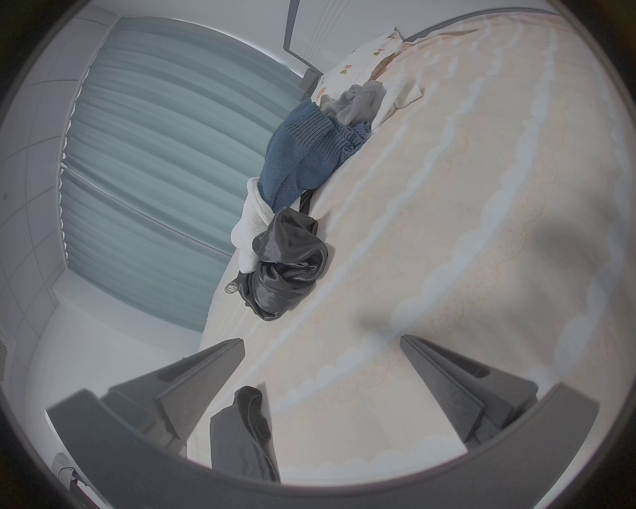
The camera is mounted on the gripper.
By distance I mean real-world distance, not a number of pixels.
Question: What is the Euclidean distance between the point at (285, 220) and the point at (285, 265)? Roughly is fine.
Answer: 6 cm

Question: Assess if the point at (285, 265) is at a larger distance from the camera than the point at (243, 103).
Answer: nope

Question: Compare the point at (285, 220) with the point at (193, 330): which one is closer to the camera?
Answer: the point at (285, 220)

Question: How far into the scene is the point at (229, 208), counting from the camera? Roughly is fine.
Answer: 142 cm

